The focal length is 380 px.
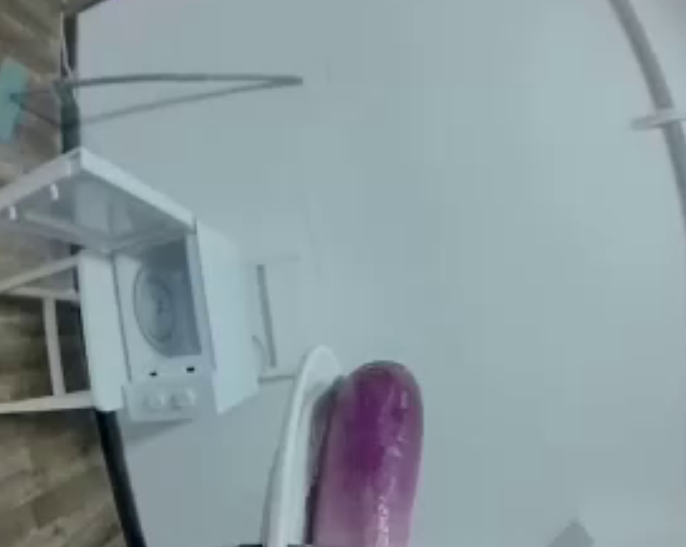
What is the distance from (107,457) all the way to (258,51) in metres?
1.51

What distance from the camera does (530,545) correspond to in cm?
98.1

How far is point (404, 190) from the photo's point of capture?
1.13 m

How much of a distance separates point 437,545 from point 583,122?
54.14 inches

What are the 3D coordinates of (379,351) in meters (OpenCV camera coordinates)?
(0.108, 0.220, 1.082)

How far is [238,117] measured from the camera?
119.6cm

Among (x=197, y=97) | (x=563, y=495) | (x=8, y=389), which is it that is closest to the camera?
(x=8, y=389)

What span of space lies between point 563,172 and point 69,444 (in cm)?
175.3

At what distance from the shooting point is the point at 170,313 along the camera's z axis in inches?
38.00

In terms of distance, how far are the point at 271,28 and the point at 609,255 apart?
49.69 inches

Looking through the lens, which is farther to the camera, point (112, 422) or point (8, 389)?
point (112, 422)

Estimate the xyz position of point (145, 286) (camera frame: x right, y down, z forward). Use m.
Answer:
(-0.494, 0.017, 0.880)

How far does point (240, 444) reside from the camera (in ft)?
3.48

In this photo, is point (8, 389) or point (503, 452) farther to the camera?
point (503, 452)

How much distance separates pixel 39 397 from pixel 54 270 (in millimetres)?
462

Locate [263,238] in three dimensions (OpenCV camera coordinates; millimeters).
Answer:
(-235, -110, 1141)

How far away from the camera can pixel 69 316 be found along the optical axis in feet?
3.53

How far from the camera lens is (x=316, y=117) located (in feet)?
3.86

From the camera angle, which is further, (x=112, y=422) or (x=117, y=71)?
(x=117, y=71)

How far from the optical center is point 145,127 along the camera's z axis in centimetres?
122.2

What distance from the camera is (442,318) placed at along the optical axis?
1.08 m

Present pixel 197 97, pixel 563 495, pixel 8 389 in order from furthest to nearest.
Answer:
pixel 197 97, pixel 563 495, pixel 8 389

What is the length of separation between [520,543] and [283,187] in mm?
1330
